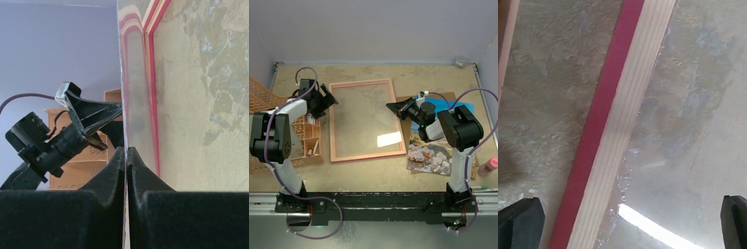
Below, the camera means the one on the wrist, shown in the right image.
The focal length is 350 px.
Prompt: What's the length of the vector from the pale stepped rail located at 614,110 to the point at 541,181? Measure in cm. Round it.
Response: 5 cm

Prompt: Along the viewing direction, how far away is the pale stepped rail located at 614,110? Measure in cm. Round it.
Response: 18 cm

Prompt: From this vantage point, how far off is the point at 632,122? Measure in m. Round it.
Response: 0.18 m

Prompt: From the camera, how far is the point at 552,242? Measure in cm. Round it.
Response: 18 cm

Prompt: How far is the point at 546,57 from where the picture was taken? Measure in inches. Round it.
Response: 6 in

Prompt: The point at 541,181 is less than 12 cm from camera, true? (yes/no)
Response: no

